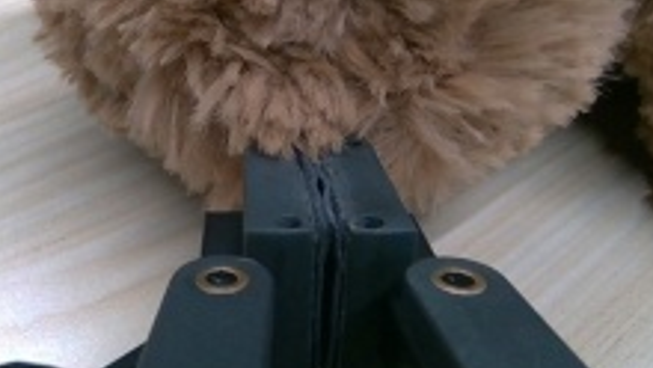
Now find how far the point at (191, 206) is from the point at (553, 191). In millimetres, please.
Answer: Around 104 mm.
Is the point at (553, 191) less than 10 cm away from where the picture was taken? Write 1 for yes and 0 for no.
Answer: 0
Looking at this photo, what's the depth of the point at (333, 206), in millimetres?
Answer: Close to 86 mm.
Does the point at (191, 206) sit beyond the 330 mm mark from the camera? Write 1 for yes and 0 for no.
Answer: 0
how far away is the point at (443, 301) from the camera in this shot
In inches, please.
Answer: Its depth is about 2.8 in.
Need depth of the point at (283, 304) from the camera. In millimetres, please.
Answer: Roughly 81 mm from the viewpoint.
